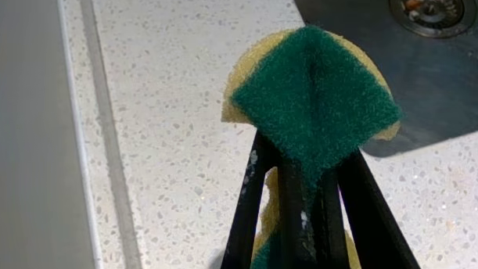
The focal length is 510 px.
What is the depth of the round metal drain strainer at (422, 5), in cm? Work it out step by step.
Real size ~ 12.0 cm
Edges: (389, 5), (476, 5)
Size in the image = 476 - 389 = 87 px
Distance = focal length * real size / size in the image = 510 * 12.0 / 87 = 70.3 cm
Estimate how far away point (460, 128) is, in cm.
60.5
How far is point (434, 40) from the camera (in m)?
0.67
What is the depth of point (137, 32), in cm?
39.2
